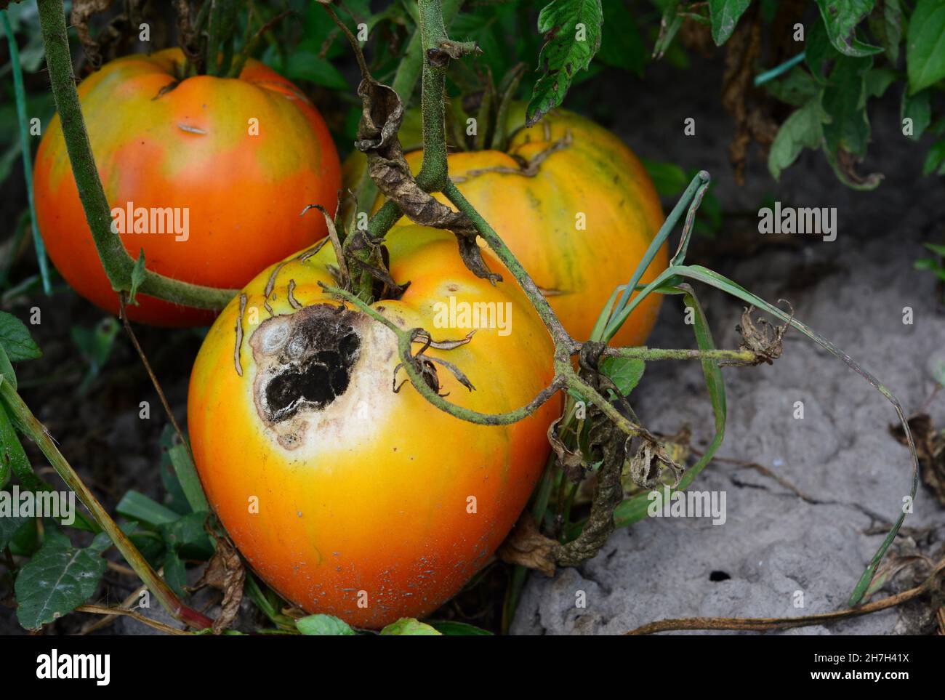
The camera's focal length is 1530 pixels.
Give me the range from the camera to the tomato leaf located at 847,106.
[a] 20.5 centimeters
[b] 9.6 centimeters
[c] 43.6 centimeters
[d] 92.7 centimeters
[c]
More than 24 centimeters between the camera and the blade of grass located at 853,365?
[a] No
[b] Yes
[b]
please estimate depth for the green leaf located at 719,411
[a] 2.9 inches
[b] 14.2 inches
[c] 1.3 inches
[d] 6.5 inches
[b]
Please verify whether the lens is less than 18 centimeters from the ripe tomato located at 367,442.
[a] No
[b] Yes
[a]
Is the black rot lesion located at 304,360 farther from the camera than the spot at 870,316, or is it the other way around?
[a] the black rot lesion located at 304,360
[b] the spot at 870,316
[b]
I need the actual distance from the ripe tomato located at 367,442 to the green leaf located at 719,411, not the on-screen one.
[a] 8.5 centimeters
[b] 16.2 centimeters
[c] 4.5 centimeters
[a]
